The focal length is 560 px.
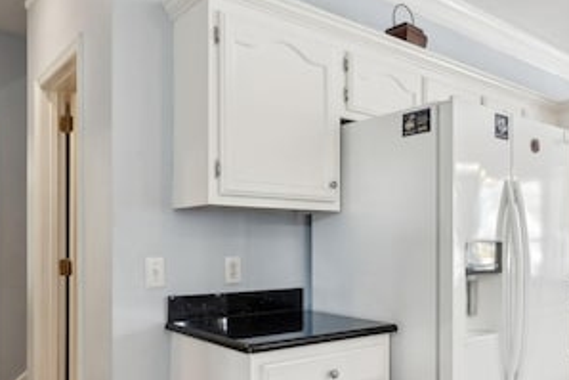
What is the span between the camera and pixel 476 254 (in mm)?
2090

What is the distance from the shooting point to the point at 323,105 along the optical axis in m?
2.41

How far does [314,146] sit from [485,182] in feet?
2.33

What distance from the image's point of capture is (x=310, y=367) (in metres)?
1.87

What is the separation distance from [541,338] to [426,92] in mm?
1338

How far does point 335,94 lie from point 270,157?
442 mm

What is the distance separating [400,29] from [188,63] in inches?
44.0

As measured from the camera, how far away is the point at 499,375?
212cm

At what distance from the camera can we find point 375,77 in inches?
103

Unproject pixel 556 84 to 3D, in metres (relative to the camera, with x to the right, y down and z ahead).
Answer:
(2.19, -0.84, 4.40)

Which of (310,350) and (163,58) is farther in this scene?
(163,58)

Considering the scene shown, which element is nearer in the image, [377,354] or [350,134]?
[377,354]

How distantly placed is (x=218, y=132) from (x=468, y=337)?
3.98 ft

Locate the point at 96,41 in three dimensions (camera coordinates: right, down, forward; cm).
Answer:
(-75, -59, 245)

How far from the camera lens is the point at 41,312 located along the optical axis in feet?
10.3

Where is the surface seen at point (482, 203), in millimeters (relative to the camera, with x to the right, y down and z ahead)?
(764, 52, 2101)

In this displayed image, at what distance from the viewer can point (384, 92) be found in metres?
2.65

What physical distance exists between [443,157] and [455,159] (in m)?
0.05

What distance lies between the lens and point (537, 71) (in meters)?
4.23

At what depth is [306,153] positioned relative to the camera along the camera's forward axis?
2.34 meters

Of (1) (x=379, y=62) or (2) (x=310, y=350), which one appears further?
(1) (x=379, y=62)
